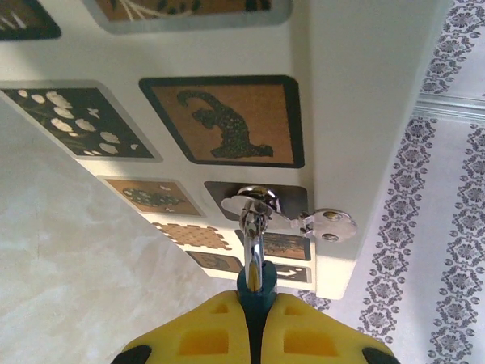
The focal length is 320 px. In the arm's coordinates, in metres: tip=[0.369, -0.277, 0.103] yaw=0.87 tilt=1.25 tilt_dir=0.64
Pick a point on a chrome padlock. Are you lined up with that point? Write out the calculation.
Chrome padlock: pixel (257, 198)
Spot straight below the gripper: (36, 242)
Gap right in the image: about 0.015 m
Gap up in the image: about 0.030 m
Image right, in the arm's axes = (cos(yaw), sin(yaw)) = (cos(0.87), sin(0.87)) = (0.645, 0.764)
Image up, in the arm's axes = (-sin(yaw), cos(yaw)) = (-0.764, 0.645)
Move = gap right * image right + gap up * image up = 0.015 * (0.645, 0.764) + 0.030 * (-0.764, 0.645) = (-0.013, 0.031) m
New position = tip + move = (0.369, -0.277) + (-0.013, 0.031) = (0.356, -0.246) m
Distance to move = sqrt((-0.013)^2 + 0.031^2) = 0.034 m
Lined up (within 0.02 m)? 0.034 >= 0.02, so no
